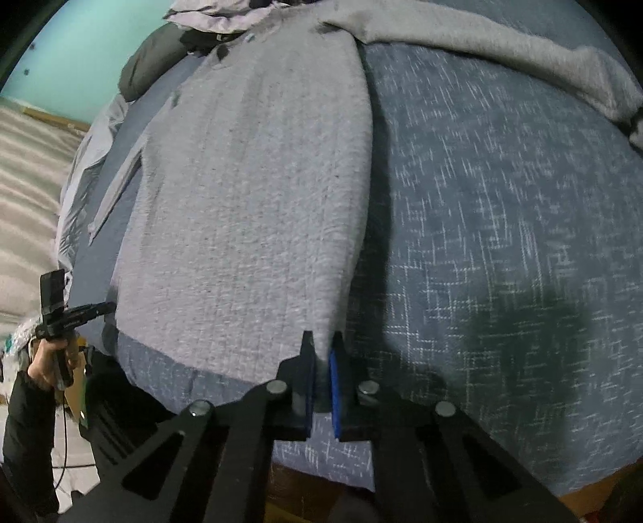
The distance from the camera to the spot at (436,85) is 6.6 inches.
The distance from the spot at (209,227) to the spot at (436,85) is 10.5 inches.
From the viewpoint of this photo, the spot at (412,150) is 6.4 inches away.
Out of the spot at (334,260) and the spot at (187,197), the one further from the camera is the spot at (187,197).
